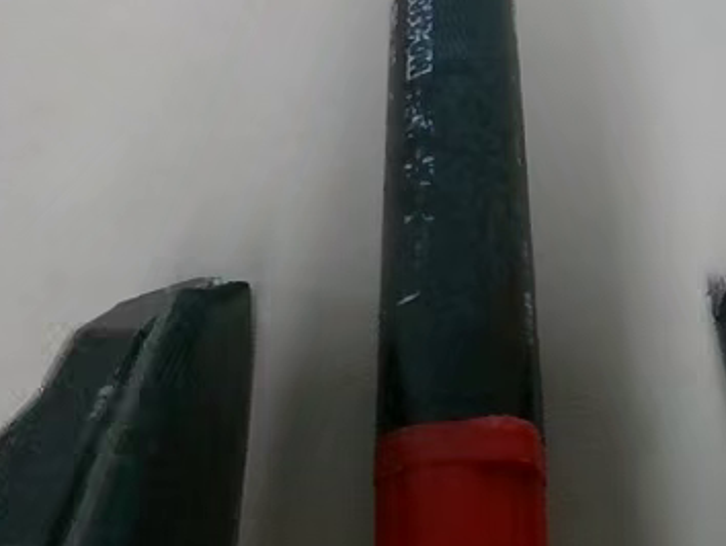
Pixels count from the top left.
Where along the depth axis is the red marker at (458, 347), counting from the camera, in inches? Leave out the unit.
3.2
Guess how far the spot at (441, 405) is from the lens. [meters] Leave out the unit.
0.078
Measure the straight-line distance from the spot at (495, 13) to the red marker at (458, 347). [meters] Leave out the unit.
0.047
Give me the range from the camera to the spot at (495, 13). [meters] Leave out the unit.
0.102
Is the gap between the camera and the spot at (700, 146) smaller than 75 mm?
no
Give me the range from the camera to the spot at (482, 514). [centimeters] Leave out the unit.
7.4
